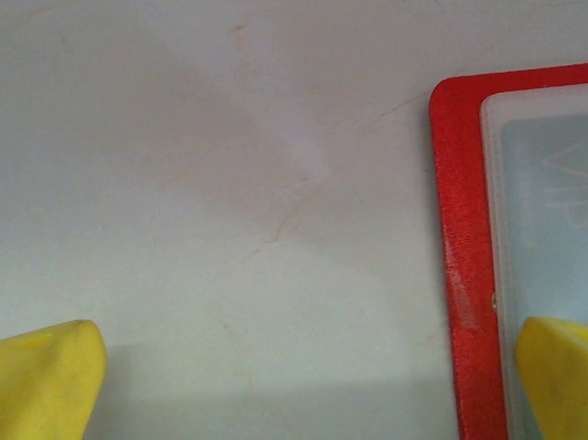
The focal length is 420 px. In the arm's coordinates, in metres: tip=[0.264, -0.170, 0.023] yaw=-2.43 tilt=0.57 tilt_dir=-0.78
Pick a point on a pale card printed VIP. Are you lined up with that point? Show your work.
Pale card printed VIP: pixel (570, 208)
Where the gripper would land: (310, 331)
Offset right in the picture ≈ 0.063 m
Offset up in the picture ≈ 0.029 m
Picture right, in the arm's axes = (cos(yaw), sin(yaw)) = (cos(-2.43), sin(-2.43)) = (-0.757, -0.653)
Picture up, in the arm's axes = (-sin(yaw), cos(yaw)) = (0.653, -0.757)
Move = offset right * picture right + offset up * picture up = 0.063 * (-0.757, -0.653) + 0.029 * (0.653, -0.757) = (-0.029, -0.063) m
New position = tip + move = (0.264, -0.170) + (-0.029, -0.063) = (0.235, -0.233) m
Distance to move = sqrt((-0.029)^2 + (-0.063)^2) = 0.069 m
Lined up (within 0.02 m)? 0.069 >= 0.02, so no
